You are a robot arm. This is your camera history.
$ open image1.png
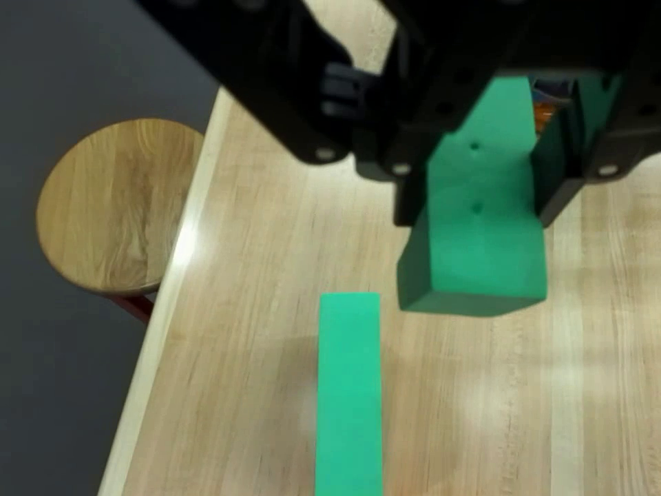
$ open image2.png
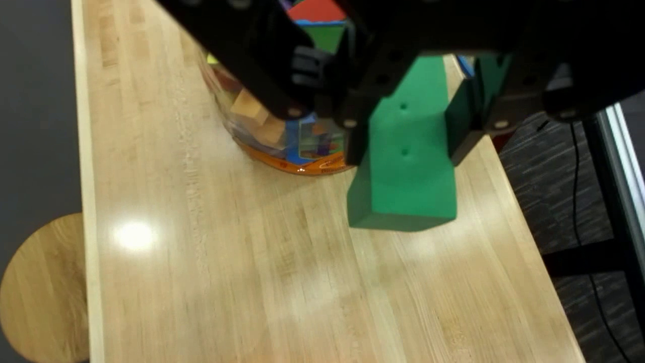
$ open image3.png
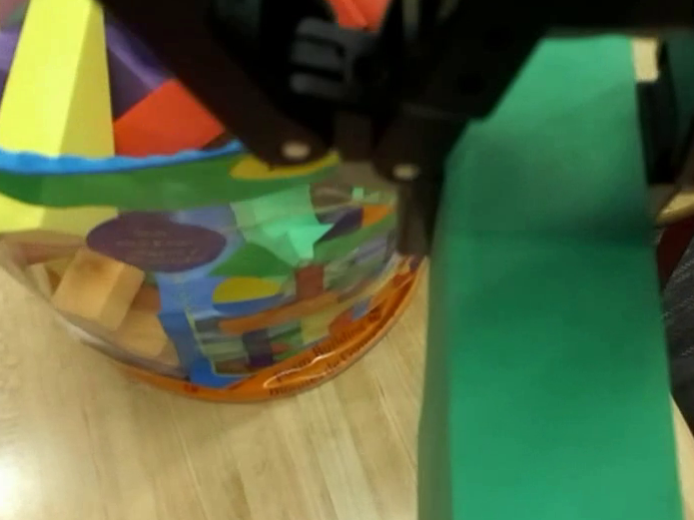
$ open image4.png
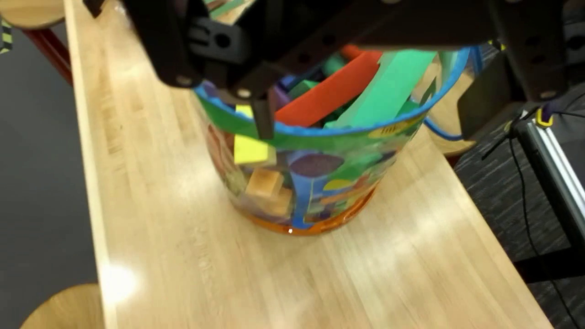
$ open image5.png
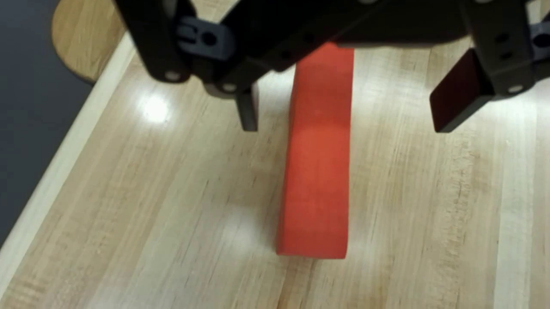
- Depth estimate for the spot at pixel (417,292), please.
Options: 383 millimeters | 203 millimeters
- 203 millimeters
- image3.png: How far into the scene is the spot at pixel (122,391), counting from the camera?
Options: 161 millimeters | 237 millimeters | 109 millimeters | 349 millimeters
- 349 millimeters
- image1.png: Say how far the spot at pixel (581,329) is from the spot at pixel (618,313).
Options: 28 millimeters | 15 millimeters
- 28 millimeters
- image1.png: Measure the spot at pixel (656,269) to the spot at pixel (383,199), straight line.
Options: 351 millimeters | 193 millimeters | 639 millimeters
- 193 millimeters
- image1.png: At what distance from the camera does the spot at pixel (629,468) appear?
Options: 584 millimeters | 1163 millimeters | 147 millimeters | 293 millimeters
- 293 millimeters
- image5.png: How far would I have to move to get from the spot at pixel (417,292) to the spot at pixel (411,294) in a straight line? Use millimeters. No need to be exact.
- 5 millimeters
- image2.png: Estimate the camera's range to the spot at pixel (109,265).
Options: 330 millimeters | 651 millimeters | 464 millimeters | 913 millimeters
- 330 millimeters
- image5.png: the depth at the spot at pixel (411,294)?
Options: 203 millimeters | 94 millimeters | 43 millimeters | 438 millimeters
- 203 millimeters
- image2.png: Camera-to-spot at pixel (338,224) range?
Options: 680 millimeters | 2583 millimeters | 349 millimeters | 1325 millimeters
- 349 millimeters
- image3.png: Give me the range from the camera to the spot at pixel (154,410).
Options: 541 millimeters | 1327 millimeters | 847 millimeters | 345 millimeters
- 345 millimeters
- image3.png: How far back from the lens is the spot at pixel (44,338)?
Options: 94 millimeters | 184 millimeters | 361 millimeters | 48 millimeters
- 361 millimeters
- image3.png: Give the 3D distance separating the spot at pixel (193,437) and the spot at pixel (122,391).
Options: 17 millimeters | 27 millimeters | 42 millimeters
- 42 millimeters
